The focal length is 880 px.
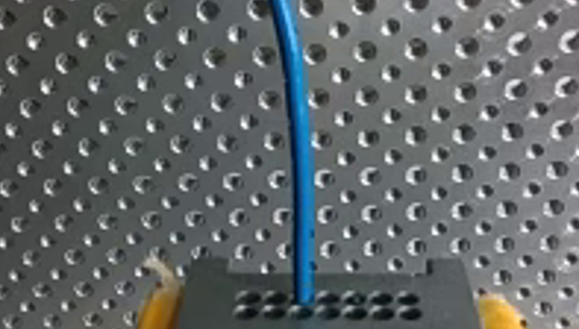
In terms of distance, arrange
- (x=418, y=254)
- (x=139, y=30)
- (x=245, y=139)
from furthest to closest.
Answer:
(x=418, y=254)
(x=245, y=139)
(x=139, y=30)

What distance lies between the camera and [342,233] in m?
0.402

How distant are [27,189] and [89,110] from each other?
0.054 m

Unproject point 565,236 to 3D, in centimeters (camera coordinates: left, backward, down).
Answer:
(-12.5, -39.6, 3.3)

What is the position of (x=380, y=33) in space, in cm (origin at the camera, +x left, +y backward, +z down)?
(-3.6, -34.7, -5.1)

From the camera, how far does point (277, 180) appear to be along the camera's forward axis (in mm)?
393

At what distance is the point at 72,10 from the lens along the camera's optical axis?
1.143 feet

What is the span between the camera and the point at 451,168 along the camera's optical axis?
0.379 metres

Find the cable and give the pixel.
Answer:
(286, 63)

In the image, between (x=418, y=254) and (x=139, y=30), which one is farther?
(x=418, y=254)

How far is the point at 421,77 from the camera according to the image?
1.168 ft

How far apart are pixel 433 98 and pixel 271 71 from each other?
6.7 centimetres

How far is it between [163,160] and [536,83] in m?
0.162

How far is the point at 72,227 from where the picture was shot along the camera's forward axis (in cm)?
40.9

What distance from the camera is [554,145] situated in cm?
37.0

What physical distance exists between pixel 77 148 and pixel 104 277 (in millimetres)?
74

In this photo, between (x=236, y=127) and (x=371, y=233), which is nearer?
(x=236, y=127)

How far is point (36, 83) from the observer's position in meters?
0.368
